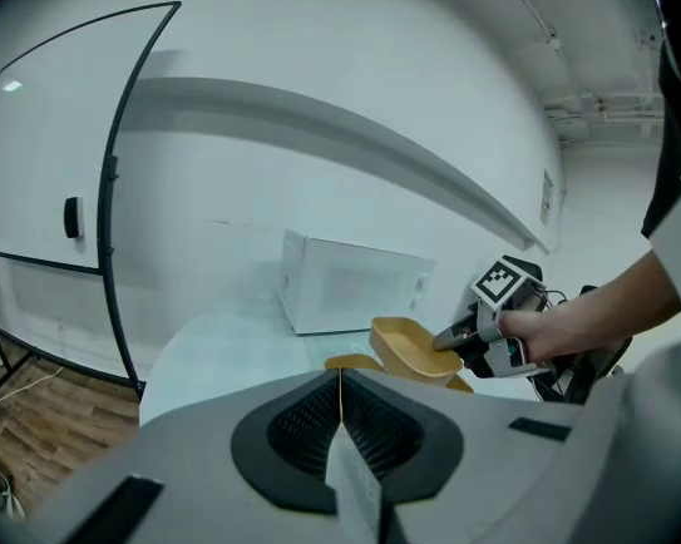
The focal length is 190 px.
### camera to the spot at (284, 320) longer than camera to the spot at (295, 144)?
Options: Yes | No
No

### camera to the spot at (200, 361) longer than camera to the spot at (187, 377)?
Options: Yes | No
Yes

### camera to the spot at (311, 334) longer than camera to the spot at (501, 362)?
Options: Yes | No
Yes

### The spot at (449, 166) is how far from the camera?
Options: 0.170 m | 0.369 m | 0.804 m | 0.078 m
0.804 m

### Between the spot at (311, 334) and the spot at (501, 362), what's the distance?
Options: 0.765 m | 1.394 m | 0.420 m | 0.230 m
0.420 m

